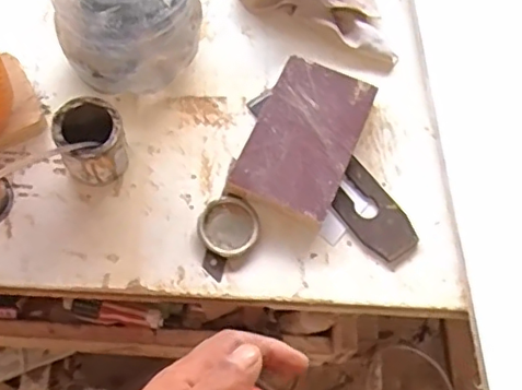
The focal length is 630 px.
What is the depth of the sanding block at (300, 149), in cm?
52.1
